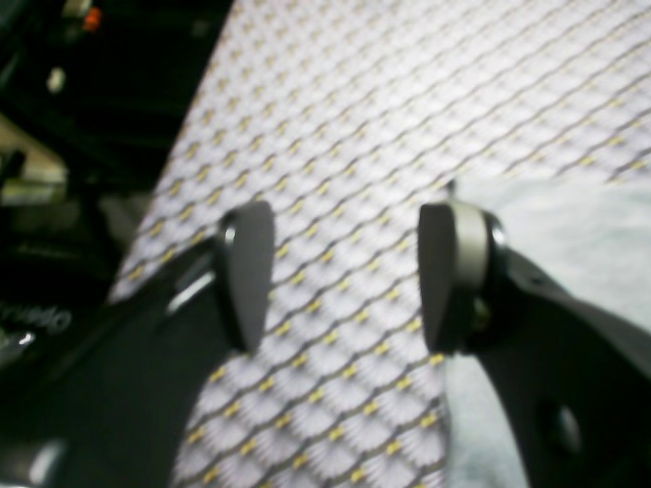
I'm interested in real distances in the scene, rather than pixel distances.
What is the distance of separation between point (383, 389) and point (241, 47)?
37.0 centimetres

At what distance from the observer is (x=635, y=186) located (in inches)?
10.53

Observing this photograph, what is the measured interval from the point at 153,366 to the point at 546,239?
27.9 centimetres

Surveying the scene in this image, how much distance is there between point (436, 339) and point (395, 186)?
0.230 m

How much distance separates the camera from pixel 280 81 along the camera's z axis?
1.229 feet

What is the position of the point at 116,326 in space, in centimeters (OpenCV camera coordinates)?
(-3.5, 1.4, 6.4)

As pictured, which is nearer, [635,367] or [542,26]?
[635,367]

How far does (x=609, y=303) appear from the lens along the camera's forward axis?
242 mm

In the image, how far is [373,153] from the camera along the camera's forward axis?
1.064 feet

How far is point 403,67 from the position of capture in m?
0.355

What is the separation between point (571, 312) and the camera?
6.2 cm

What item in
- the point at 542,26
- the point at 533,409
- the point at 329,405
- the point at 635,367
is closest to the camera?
the point at 635,367

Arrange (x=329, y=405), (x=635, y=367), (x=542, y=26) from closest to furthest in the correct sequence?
1. (x=635, y=367)
2. (x=329, y=405)
3. (x=542, y=26)

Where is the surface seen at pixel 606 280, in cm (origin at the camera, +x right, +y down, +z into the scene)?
(19.9, 2.6, 24.7)

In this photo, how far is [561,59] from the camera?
12.92 inches

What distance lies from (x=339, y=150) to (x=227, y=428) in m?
0.239

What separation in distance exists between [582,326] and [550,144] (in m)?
0.297

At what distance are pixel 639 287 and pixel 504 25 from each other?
0.906 feet

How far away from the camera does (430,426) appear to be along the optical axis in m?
0.240

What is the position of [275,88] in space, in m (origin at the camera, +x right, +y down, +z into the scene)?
(-0.049, -0.155, 0.371)

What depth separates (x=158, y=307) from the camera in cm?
7.2

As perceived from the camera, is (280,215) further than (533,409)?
Yes

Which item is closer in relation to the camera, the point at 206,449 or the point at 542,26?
the point at 206,449
